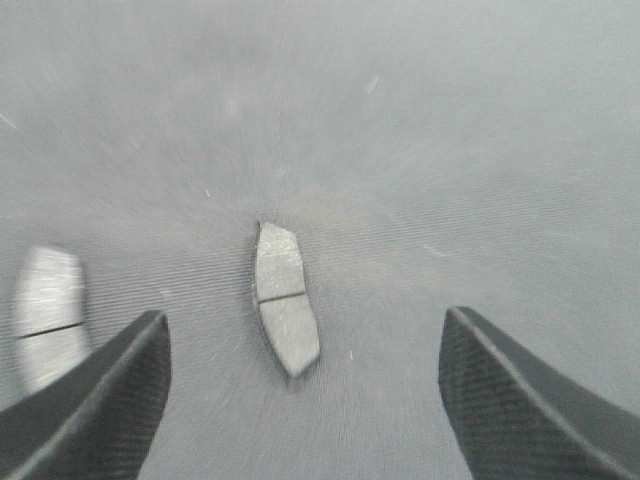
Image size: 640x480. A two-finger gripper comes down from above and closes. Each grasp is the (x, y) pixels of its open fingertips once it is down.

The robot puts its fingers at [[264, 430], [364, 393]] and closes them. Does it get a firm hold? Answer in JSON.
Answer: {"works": false, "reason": "misses"}

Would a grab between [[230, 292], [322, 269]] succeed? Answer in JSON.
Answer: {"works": true}

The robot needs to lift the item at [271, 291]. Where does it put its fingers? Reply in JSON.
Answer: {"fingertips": [[237, 304], [320, 290]]}

